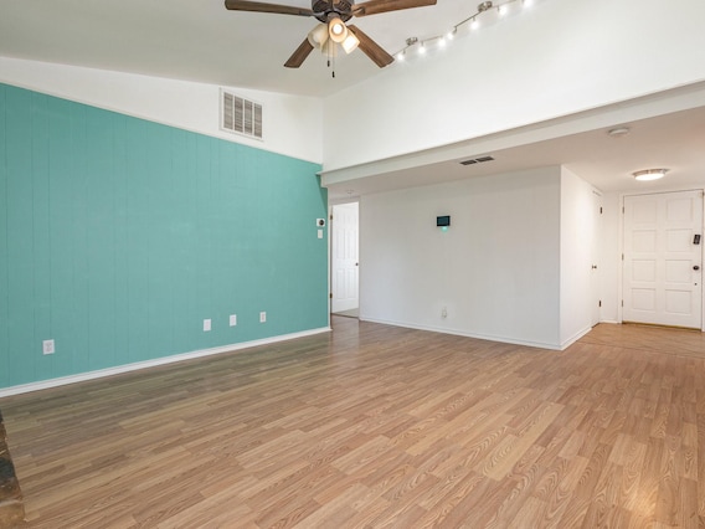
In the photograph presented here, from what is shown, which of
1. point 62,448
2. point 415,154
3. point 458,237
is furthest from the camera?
point 458,237

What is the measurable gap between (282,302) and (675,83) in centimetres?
470

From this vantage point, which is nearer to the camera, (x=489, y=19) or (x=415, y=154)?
(x=489, y=19)

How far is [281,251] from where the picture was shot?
5144 mm

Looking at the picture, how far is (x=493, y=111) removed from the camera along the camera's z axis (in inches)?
145

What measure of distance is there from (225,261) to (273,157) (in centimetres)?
163

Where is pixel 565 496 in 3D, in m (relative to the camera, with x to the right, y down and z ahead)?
(1.07, 1.17, 1.77)

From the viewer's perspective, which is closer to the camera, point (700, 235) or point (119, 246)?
point (119, 246)

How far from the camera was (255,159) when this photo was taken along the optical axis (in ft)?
15.8

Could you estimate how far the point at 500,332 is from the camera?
498 cm

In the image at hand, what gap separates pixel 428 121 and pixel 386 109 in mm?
703

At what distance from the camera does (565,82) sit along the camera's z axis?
3.21 m

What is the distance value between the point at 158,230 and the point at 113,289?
768mm

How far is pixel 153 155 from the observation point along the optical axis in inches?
155

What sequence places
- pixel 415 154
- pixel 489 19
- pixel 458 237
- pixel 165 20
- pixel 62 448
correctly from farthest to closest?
pixel 458 237, pixel 415 154, pixel 489 19, pixel 165 20, pixel 62 448

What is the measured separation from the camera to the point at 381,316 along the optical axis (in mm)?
6454

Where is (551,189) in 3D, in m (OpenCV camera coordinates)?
(2.56, -0.96, 4.53)

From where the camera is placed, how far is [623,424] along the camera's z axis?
2523 millimetres

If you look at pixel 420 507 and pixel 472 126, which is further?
pixel 472 126

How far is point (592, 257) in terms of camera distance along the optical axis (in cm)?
574

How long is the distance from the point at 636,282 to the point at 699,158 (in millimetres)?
2720

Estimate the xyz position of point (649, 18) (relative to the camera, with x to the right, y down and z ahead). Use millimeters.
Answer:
(2380, -1971, 2807)

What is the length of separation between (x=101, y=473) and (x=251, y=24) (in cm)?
349
